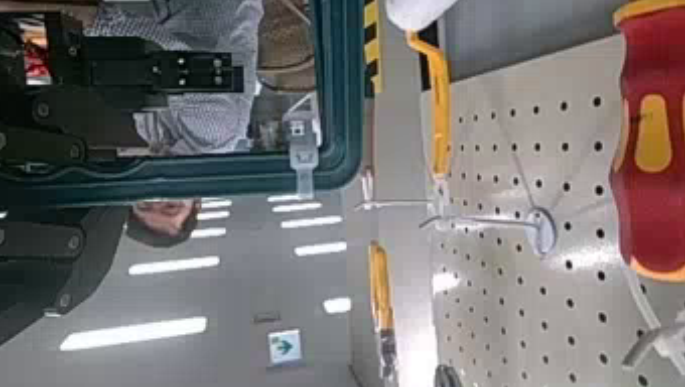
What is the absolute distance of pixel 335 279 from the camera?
11.158 ft

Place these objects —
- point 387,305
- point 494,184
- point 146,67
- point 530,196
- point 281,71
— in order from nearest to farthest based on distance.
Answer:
point 146,67, point 530,196, point 494,184, point 387,305, point 281,71

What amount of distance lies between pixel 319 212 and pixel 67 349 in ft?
6.715

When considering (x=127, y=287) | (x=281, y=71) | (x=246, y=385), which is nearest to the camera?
(x=281, y=71)

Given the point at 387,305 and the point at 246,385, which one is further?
the point at 246,385

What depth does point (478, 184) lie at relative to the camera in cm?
43.5

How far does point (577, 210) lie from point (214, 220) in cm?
350.8

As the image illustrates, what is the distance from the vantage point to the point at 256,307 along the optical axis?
320.4 centimetres

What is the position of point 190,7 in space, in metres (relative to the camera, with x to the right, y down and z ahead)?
(-0.393, -0.483, 1.095)

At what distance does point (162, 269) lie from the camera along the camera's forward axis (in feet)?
10.800

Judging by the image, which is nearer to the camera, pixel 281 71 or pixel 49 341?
pixel 281 71

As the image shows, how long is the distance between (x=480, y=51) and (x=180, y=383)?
2.985 meters

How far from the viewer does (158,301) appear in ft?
10.300

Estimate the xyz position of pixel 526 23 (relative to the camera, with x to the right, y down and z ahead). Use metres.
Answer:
(0.163, -0.151, 0.386)

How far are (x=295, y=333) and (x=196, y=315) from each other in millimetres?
720

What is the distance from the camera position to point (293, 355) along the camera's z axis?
9.899 ft

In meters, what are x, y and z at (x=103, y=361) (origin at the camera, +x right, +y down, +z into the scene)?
(-1.576, 1.113, 2.844)

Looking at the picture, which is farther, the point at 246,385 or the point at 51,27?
the point at 246,385

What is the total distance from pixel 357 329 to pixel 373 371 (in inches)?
13.76

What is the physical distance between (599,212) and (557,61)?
4.37 inches

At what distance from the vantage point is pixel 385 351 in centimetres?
50.0

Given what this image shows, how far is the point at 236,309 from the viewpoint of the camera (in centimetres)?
317.3

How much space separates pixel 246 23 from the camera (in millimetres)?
1163
